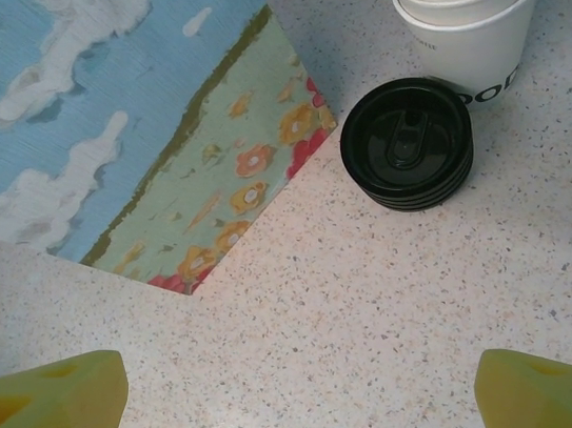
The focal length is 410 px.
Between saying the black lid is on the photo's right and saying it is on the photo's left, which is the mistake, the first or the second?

the second

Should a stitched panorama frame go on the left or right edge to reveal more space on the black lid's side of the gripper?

right

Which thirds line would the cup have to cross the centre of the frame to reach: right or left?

left

